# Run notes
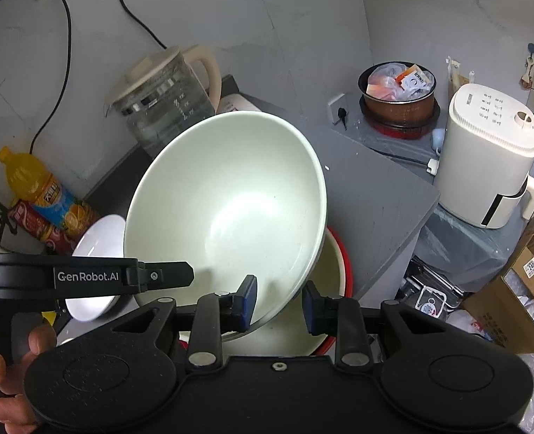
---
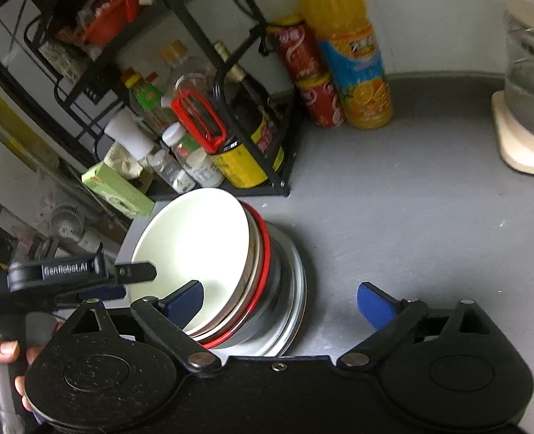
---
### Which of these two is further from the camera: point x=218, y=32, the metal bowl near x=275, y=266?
Point x=218, y=32

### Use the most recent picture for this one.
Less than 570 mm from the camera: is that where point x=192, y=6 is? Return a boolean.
True

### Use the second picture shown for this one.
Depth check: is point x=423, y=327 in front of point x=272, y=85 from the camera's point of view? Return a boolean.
True

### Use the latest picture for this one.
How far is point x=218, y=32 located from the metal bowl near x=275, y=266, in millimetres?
405 mm

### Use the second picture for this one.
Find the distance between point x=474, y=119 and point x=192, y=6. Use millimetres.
501 mm

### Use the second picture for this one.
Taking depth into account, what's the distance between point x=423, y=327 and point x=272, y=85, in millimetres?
482 mm

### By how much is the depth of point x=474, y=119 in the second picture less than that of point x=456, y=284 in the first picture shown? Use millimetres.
288 mm

